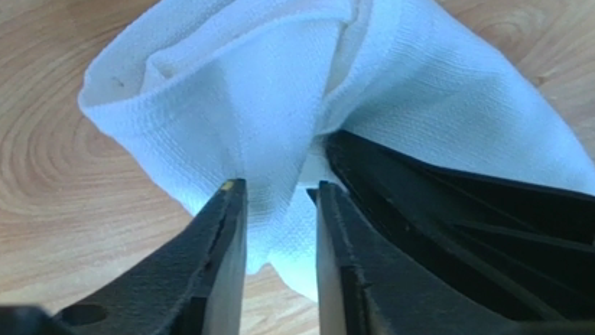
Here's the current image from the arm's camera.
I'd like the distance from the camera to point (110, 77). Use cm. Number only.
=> 14.5
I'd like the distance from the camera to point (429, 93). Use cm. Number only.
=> 16.0
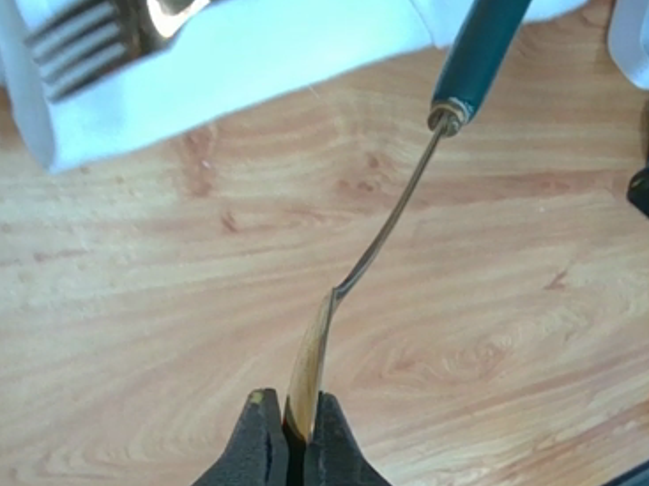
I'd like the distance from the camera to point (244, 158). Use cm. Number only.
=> 29.7
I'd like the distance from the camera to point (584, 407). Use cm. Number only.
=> 56.9
